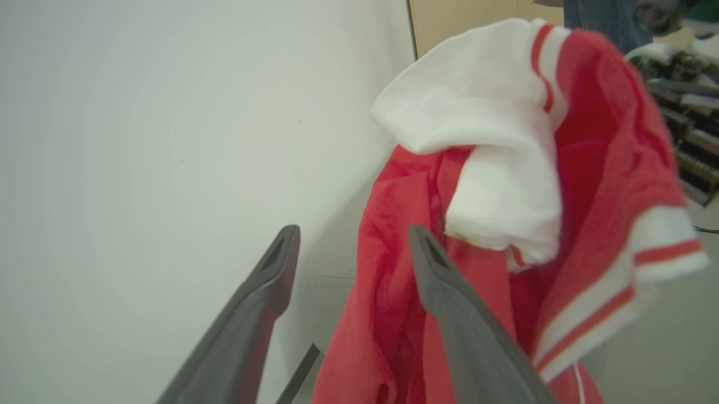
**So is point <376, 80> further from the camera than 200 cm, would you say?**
No

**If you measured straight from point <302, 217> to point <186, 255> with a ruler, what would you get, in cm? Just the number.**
28.4

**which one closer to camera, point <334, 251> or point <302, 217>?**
point <334, 251>

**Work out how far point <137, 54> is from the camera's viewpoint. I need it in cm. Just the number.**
34.2

